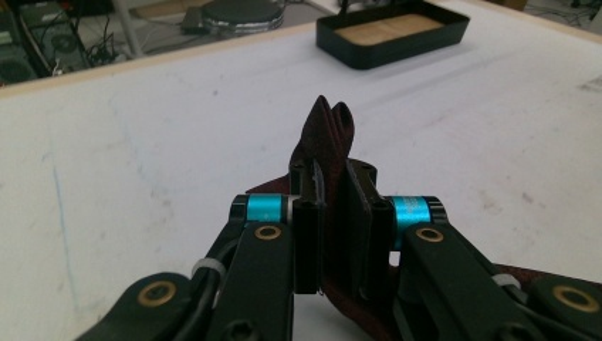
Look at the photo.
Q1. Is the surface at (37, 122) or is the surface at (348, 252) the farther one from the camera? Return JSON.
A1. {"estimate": "surface at (37, 122)"}

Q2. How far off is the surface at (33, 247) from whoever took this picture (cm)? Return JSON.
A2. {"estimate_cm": 18.3}

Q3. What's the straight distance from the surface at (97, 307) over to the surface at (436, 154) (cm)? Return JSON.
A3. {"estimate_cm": 25.4}

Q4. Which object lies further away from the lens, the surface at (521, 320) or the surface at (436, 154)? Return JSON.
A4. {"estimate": "surface at (436, 154)"}

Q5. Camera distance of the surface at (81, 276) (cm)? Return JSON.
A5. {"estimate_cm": 17.1}

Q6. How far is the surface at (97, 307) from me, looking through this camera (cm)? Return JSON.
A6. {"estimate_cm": 16.0}

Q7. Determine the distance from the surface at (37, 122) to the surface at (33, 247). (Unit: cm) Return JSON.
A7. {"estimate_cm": 14.4}

